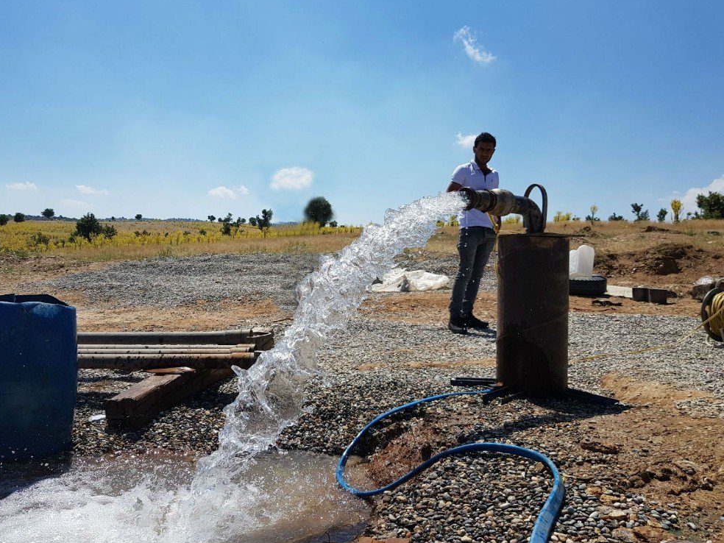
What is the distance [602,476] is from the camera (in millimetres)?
2448

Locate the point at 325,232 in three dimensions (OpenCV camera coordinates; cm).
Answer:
(-207, -220, 3067)

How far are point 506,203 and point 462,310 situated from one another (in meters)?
3.10

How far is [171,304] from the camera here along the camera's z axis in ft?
33.2

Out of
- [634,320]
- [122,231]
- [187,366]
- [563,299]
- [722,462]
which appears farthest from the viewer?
[122,231]

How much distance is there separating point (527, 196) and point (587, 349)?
97.6 inches

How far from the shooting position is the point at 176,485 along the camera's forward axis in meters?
3.02

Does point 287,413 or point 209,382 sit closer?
point 287,413

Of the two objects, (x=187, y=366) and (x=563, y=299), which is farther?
(x=187, y=366)

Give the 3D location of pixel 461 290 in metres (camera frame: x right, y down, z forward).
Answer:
(1.19, 0.22, 6.41)

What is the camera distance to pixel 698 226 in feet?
70.2

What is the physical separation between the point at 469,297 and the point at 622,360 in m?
2.07

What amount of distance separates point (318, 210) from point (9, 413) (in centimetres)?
5136

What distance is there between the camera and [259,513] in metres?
2.76

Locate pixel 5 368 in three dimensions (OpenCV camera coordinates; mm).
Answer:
(-2035, 552, 3076)

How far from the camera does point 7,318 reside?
3072 mm

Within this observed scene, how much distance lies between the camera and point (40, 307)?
318 centimetres

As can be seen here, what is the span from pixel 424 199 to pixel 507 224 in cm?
2350

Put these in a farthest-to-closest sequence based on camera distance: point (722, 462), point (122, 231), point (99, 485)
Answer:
point (122, 231)
point (99, 485)
point (722, 462)

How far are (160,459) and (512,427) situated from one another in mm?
2145

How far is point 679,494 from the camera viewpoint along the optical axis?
2333 mm

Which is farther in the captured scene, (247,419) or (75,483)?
(247,419)

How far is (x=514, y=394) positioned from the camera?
3.67 meters
